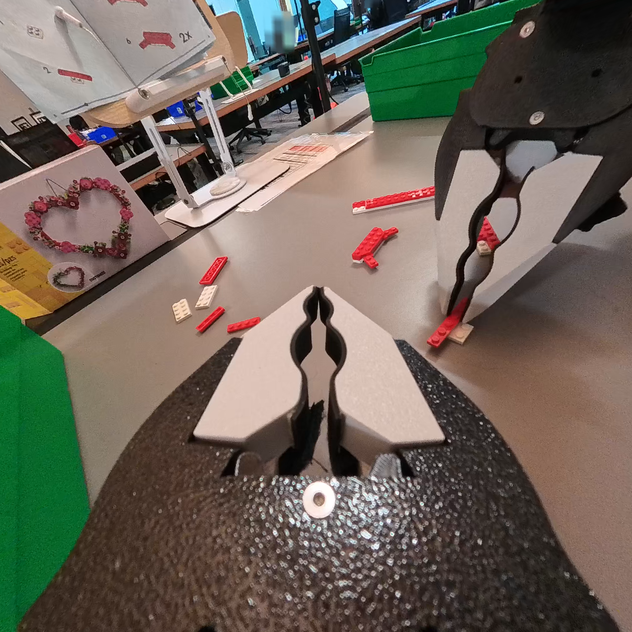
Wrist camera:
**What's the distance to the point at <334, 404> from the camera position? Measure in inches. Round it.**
about 3 inches

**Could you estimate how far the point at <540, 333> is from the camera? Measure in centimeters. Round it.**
about 17 centimeters

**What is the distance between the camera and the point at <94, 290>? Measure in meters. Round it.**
about 0.38 meters

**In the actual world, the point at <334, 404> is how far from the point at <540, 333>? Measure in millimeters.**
about 172 millimeters

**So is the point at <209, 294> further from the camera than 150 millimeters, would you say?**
yes

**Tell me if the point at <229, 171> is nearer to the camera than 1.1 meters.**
yes

